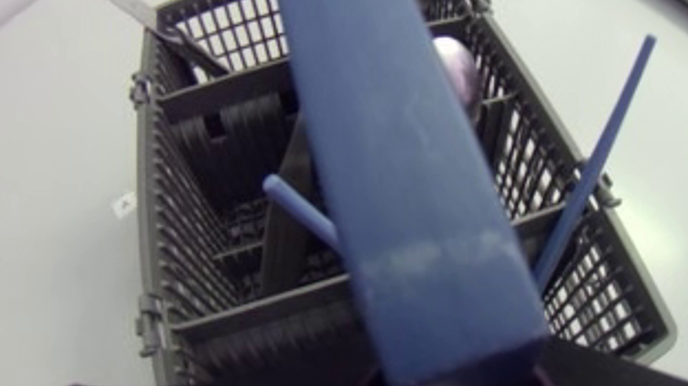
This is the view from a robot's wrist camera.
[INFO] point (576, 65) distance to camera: 33 centimeters
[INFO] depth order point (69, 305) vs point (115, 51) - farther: point (115, 51)
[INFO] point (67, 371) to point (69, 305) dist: 4 centimeters
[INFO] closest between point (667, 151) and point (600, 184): point (600, 184)
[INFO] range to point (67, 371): 26 centimeters
